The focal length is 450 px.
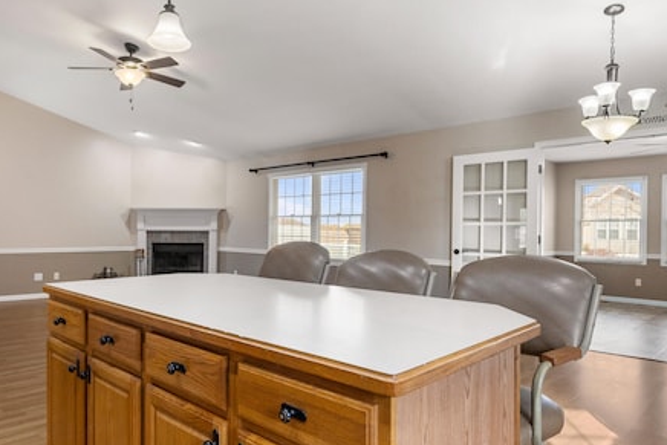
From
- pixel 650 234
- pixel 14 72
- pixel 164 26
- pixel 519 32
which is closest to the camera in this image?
pixel 164 26

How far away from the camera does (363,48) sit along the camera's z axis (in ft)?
13.0

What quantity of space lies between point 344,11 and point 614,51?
2117 mm

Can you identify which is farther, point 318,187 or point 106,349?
point 318,187

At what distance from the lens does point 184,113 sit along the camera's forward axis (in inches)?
240

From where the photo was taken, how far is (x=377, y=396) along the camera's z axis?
83 centimetres

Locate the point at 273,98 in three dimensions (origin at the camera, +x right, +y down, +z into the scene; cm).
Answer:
(-73, -144, 530)

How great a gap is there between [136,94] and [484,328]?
5641 millimetres

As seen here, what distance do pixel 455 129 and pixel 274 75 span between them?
2.23 meters

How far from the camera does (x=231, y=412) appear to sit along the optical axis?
1.09m

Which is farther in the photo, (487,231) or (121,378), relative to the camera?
(487,231)

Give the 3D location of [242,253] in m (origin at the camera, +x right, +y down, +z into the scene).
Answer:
(-1.68, 0.56, 8.09)

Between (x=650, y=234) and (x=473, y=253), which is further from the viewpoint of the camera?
(x=650, y=234)

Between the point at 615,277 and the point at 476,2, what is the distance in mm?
6883

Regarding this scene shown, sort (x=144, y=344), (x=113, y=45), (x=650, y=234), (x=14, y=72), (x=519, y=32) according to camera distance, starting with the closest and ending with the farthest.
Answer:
(x=144, y=344) < (x=519, y=32) < (x=113, y=45) < (x=14, y=72) < (x=650, y=234)

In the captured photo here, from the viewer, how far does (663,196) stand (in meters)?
7.88

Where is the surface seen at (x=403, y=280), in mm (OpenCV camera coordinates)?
(321, 279, 2200)

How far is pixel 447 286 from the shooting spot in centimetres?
557

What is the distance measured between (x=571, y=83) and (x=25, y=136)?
7221 millimetres

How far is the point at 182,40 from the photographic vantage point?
2815 mm

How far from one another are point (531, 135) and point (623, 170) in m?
4.28

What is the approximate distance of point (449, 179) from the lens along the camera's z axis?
556cm

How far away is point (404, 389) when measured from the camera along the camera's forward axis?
0.79 m
